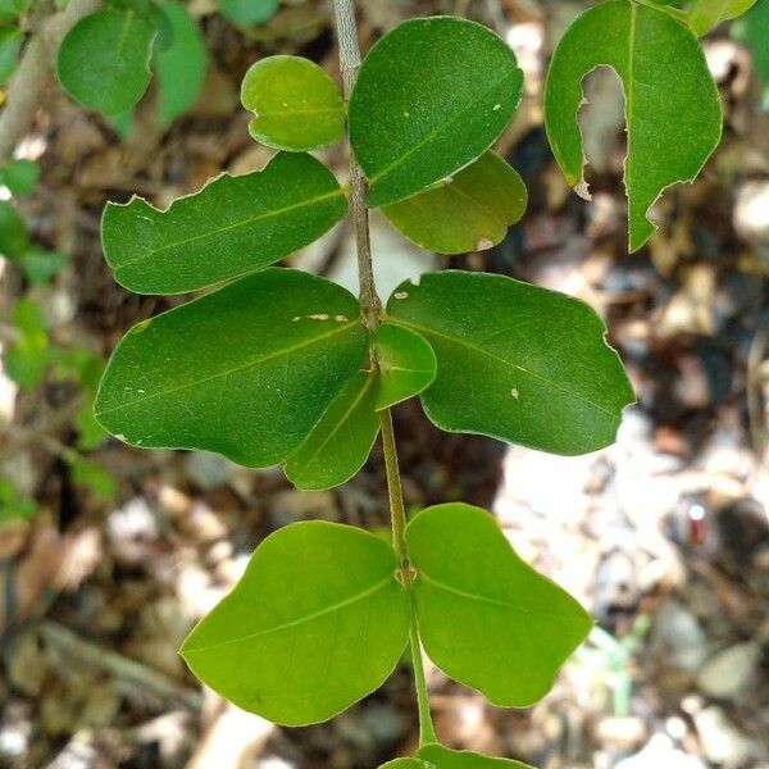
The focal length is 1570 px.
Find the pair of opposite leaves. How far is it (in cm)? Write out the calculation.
Position in the image: (377, 614)
Edge pixels: (185, 641), (577, 603)
Size in the image = sqrt((577 - 185)^2 + (641 - 603)^2) = 394 px
True size ≈ 6.8 cm
Depth = focal length * true size / size in the image = 1570 * 6.8 / 394 = 27.1 cm
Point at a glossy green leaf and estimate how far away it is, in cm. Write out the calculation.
Position in the image: (236, 368)
Edge pixels: (98, 417), (362, 324)
Size in the image = sqrt((362 - 98)^2 + (417 - 324)^2) = 280 px
True size ≈ 4.8 cm
Depth = focal length * true size / size in the image = 1570 * 4.8 / 280 = 26.9 cm
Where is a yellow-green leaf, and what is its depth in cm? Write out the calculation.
Position in the image: (464, 208)
Edge pixels: (401, 231), (524, 186)
Size in the image = sqrt((524 - 401)^2 + (231 - 186)^2) = 131 px
True size ≈ 2.6 cm
Depth = focal length * true size / size in the image = 1570 * 2.6 / 131 = 31.2 cm
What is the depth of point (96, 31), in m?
0.344
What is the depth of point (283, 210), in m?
0.281
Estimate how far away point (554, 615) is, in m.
0.258
